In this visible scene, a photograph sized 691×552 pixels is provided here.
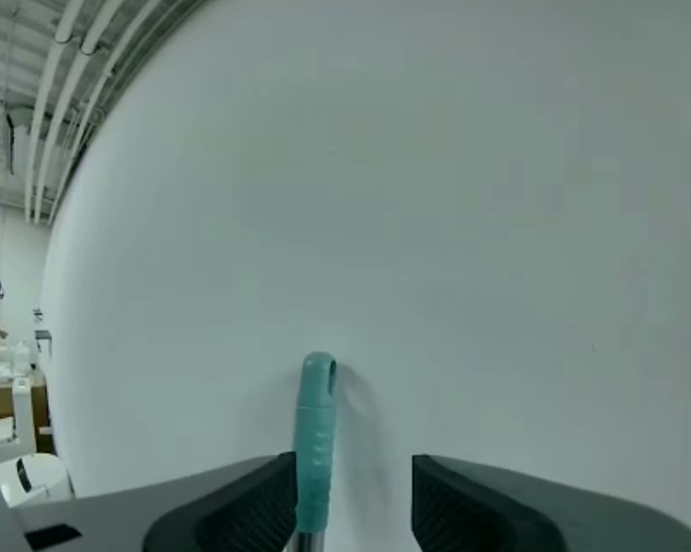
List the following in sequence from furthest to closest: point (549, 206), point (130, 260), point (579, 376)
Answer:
point (130, 260) → point (549, 206) → point (579, 376)

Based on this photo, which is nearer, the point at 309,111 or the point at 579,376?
the point at 579,376

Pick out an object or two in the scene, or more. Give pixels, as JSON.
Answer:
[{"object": "mop", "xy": [312, 443]}]

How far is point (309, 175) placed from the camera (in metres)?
0.19

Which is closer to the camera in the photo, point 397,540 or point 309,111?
point 397,540

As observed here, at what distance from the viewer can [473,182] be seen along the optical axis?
5.75 inches

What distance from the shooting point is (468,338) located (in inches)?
4.94

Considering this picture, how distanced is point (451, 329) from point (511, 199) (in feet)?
0.27

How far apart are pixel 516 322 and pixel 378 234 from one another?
0.09 m

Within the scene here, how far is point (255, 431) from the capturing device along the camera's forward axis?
156 millimetres

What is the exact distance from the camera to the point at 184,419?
0.597 ft

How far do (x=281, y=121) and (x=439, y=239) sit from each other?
0.18 m

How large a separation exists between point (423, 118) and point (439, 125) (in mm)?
13

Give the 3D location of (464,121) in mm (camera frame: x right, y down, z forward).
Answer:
(78, -104, 158)

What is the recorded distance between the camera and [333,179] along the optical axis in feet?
0.61

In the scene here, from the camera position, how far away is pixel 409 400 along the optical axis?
0.416 ft

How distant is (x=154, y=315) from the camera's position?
8.97 inches

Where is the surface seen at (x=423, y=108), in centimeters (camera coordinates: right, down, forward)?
(5.5, -12.2, 17.4)
